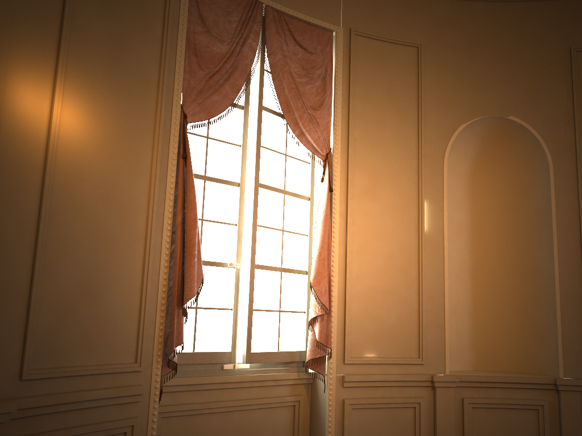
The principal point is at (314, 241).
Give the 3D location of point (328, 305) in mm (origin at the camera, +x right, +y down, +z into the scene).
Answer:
(105, 482, 3802)

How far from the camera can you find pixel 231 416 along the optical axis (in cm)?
361

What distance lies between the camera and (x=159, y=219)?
10.3 ft

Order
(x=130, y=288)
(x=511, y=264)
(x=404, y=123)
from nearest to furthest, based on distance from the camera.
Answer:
1. (x=130, y=288)
2. (x=404, y=123)
3. (x=511, y=264)

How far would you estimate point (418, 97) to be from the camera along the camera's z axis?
4448 millimetres

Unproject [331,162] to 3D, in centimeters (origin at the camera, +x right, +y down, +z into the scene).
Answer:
(14, -64, 411)

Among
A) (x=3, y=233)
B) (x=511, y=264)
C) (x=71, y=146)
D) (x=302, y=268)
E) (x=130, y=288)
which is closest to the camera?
(x=3, y=233)

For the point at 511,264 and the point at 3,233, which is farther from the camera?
the point at 511,264

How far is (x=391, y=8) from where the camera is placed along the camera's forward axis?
14.8 feet

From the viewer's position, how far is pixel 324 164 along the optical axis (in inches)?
160

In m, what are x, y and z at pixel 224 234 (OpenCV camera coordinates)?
(-0.66, -0.05, 3.73)

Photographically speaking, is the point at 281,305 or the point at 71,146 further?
the point at 281,305

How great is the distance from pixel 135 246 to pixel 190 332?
0.80m

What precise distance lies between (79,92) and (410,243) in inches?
106

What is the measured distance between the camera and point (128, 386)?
291 centimetres

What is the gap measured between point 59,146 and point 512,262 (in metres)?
3.83

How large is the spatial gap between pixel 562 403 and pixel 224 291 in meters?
2.83

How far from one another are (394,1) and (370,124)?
1.22m

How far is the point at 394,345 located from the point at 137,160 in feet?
7.84

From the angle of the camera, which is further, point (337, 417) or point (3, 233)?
point (337, 417)

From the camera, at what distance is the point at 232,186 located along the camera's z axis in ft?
12.5

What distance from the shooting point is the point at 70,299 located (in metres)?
2.66

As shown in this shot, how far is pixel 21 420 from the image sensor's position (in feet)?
7.90
